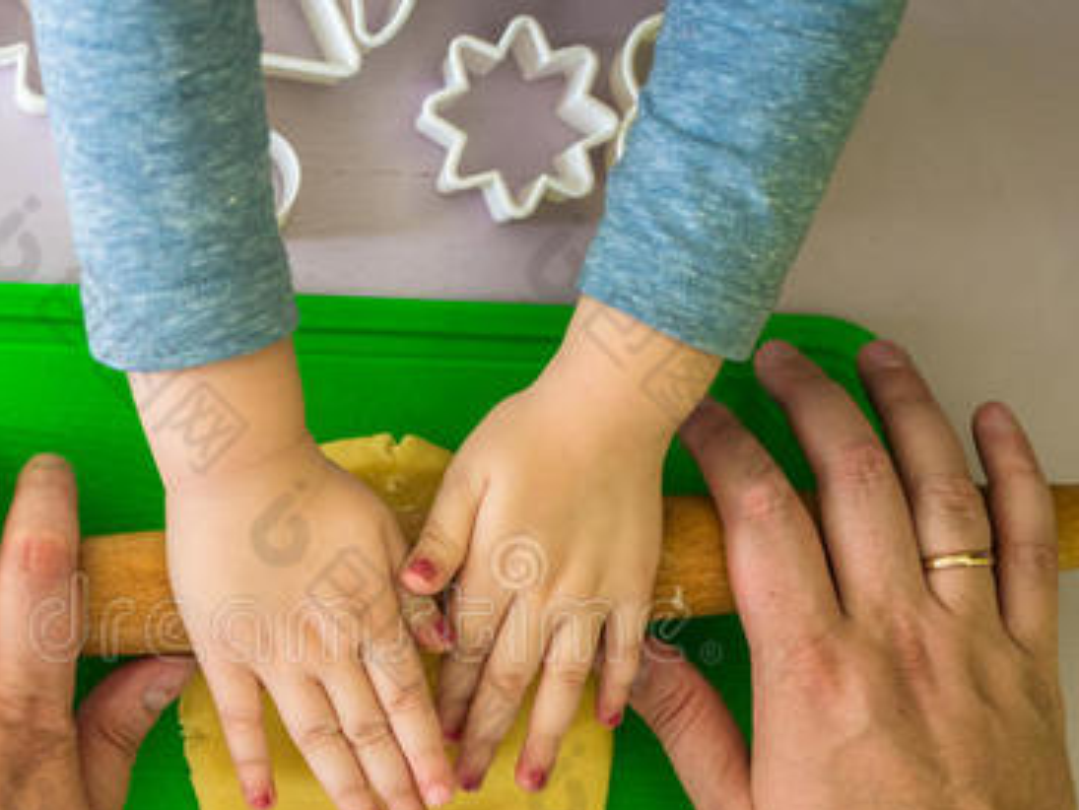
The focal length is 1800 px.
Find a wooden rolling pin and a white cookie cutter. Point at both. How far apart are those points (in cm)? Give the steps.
Wooden rolling pin: pixel (687, 577), depth ~ 51.3 cm
White cookie cutter: pixel (569, 110), depth ~ 56.5 cm
Difference across the image ~ 15.0 cm
Depth difference = 56.5 - 51.3 = 5.2 cm
Distance = sqrt(difference across the image**2 + depth difference**2) = sqrt(15.0**2 + 5.2**2) = 15.9 cm
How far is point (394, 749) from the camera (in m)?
0.502
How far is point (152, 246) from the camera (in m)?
0.449
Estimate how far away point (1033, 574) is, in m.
0.528
